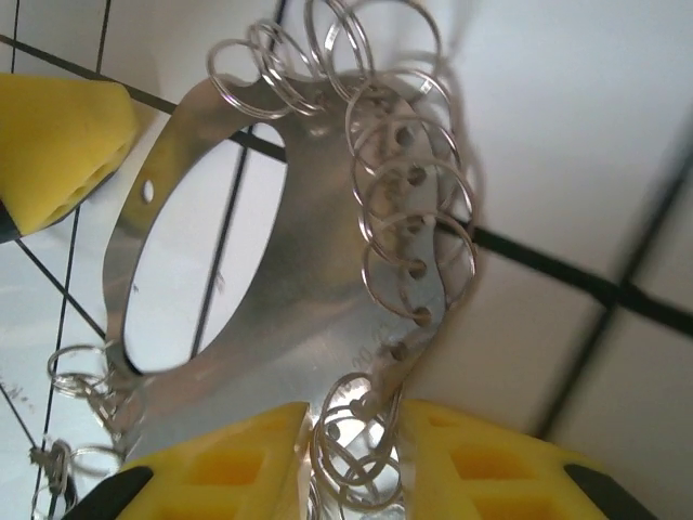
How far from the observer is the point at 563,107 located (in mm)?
76

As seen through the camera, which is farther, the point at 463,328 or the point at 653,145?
the point at 463,328

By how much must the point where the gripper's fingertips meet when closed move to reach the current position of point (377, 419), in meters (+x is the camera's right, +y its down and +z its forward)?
(0.005, 0.002, 0.008)

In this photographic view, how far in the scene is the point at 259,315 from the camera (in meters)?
0.12

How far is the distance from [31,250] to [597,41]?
0.862 ft

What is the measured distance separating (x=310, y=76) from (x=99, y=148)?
83 mm

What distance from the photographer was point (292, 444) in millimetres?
71

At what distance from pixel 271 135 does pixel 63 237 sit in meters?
0.14

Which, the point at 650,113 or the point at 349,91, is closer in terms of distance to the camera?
the point at 650,113

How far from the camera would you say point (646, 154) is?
0.07m

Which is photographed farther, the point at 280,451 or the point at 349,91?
the point at 349,91

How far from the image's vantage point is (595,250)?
0.07 metres

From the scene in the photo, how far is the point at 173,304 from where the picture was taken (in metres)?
0.15

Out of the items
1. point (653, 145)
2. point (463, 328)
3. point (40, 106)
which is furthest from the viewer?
point (40, 106)

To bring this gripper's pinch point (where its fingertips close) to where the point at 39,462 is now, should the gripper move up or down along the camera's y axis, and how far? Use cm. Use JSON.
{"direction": "down", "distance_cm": 7.2}

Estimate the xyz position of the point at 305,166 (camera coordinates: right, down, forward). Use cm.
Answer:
(-1.0, -2.6, 11.1)

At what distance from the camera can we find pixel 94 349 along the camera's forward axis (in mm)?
187

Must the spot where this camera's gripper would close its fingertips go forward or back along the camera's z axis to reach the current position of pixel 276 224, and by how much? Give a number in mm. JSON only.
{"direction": "forward", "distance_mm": 26}

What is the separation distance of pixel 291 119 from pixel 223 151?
0.096 ft

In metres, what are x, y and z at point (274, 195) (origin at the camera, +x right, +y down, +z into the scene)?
(-0.020, -0.019, 0.119)

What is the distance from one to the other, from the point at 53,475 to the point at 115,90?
196mm

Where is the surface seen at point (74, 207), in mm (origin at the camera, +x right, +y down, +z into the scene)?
(-104, -22, 163)

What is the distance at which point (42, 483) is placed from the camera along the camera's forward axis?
231 mm

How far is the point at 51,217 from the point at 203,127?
6.9cm

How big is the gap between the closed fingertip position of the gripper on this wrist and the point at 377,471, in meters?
0.02

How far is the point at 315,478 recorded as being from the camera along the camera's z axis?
0.350 ft

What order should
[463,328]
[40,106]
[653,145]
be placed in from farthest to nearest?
[40,106] > [463,328] > [653,145]
